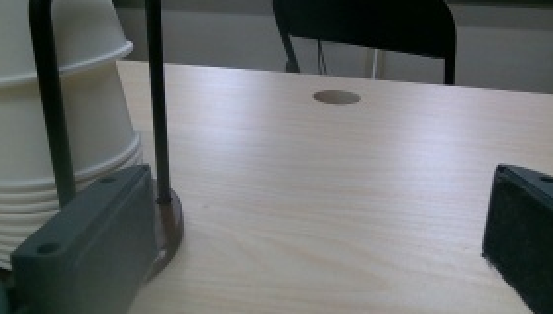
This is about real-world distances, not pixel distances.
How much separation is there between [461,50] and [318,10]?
2.226 ft

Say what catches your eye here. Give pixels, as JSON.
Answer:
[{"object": "black wire holder", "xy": [159, 95]}]

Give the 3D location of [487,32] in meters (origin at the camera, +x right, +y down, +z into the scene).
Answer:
(0.674, -0.397, 1.347)

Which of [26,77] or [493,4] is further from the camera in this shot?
[493,4]

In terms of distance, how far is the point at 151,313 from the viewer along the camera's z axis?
0.17m

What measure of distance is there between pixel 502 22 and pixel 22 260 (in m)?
1.53

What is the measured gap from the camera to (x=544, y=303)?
76 millimetres

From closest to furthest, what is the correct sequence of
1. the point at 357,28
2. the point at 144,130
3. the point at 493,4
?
the point at 144,130, the point at 357,28, the point at 493,4

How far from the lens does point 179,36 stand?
1.65m

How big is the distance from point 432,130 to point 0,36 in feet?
1.04

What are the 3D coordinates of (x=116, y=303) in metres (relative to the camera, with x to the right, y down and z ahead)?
(-0.030, 0.027, 0.079)

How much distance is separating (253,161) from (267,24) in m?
1.31

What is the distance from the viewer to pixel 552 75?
133.8 cm

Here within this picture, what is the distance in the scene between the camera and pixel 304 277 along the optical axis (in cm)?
19.5

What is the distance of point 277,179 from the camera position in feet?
0.92

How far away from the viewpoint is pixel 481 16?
4.386ft

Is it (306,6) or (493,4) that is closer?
(306,6)

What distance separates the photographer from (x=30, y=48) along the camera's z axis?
0.15m
